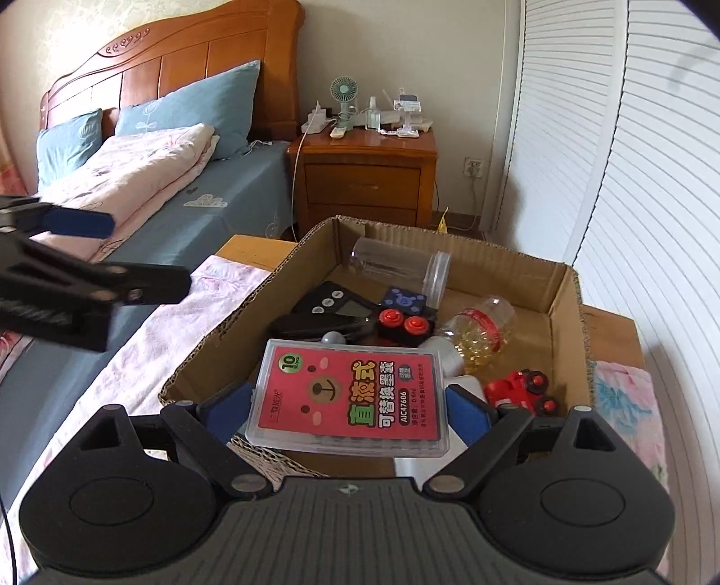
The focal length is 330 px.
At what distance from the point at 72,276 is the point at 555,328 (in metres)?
0.351

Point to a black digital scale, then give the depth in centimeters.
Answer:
(335, 306), 30.8 centimeters

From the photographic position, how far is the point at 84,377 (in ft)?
1.240

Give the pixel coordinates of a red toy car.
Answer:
(522, 391)

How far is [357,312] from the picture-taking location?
0.304 meters

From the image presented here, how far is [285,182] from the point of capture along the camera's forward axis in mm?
1049

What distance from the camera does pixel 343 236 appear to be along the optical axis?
0.348 meters

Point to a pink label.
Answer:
[351, 397]

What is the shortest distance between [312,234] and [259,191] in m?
0.662

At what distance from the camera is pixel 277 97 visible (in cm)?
102.3

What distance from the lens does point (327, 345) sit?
0.151 metres

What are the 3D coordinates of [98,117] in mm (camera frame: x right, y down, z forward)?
(-1208, -928, 1074)

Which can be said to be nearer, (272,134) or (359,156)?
(359,156)

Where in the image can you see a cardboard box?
(559, 288)

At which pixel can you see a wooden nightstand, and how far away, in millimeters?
(364, 171), 997 millimeters

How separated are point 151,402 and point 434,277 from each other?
0.917 ft

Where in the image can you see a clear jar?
(395, 266)

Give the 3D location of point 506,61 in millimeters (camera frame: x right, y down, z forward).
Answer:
(605, -951, 919)

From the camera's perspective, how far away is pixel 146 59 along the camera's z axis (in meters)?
0.964

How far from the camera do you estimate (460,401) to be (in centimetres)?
11.9

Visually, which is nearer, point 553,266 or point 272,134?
point 553,266

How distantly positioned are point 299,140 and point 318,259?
86.8 cm

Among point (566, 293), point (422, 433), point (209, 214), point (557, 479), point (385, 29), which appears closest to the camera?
point (557, 479)
